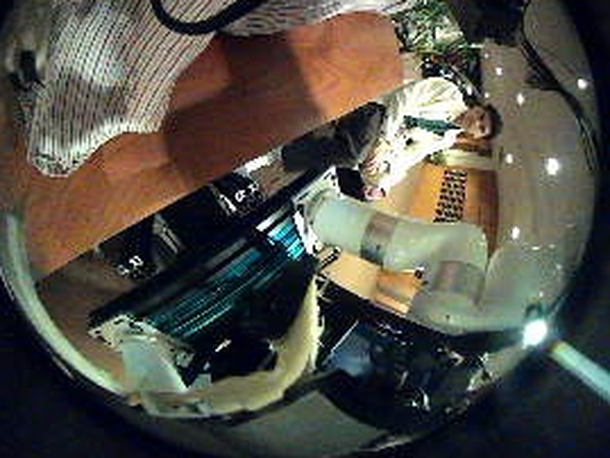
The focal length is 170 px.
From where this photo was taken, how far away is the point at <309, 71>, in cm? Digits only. 16
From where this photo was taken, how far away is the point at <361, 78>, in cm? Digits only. 24
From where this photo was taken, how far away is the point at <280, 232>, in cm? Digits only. 33
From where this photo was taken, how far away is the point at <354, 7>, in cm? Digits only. 8
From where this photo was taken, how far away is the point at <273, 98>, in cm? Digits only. 15
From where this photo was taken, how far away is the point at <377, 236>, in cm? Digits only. 27
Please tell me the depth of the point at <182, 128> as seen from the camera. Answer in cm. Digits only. 11
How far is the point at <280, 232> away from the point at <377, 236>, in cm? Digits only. 17
